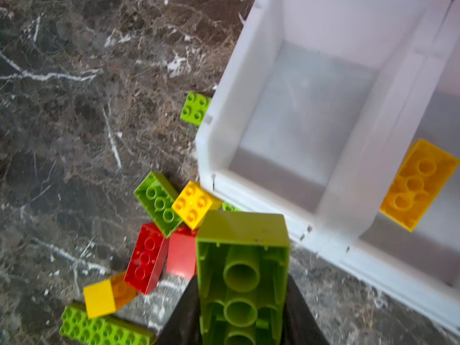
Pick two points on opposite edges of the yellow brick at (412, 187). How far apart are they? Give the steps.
Real span ~ 6.5 cm
Opposite edges: (391, 219), (439, 148)
Apparent span = sqrt((439 - 391)**2 + (219 - 148)**2) = 86 px
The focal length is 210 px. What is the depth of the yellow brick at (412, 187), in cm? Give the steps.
Depth = focal length * real span / apparent span = 210 * 6.5 / 86 = 15.9 cm
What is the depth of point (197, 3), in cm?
26.0
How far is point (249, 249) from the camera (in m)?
0.072
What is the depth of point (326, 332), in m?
0.198
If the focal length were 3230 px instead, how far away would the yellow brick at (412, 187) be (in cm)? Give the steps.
Depth = focal length * real span / apparent span = 3230 * 6.5 / 86 = 244.1 cm
